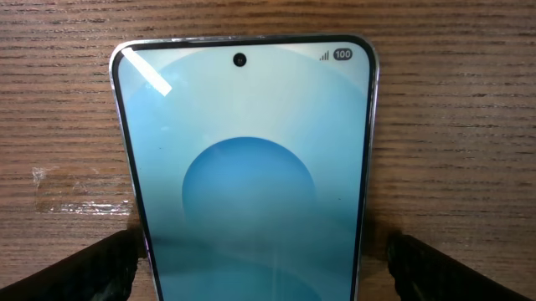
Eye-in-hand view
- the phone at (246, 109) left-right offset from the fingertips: left by 0.5cm
